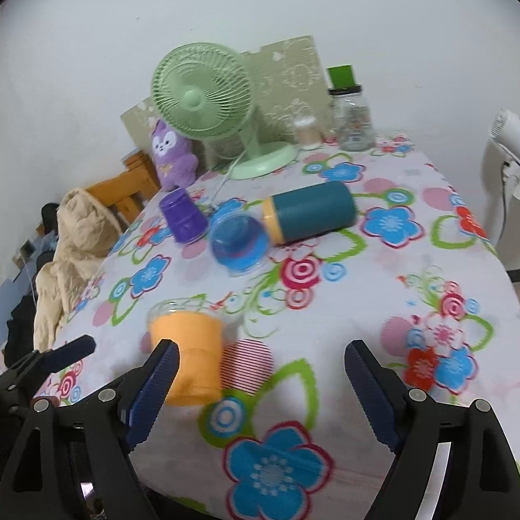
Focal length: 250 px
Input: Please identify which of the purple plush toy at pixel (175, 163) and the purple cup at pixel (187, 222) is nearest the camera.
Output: It's the purple cup.
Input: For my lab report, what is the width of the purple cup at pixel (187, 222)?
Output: Around 5.6 cm, I'd say.
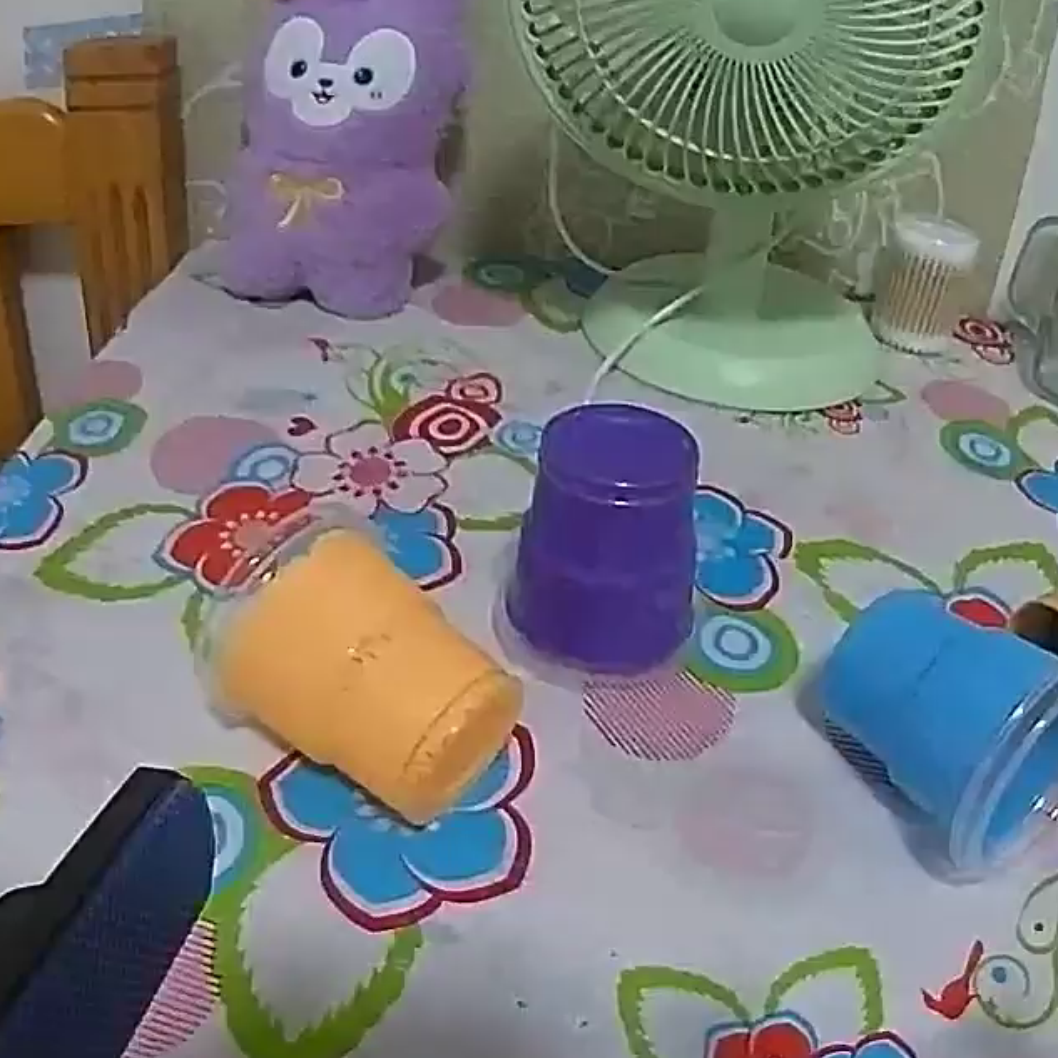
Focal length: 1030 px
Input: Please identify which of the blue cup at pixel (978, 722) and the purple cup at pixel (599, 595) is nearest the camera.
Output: It's the blue cup.
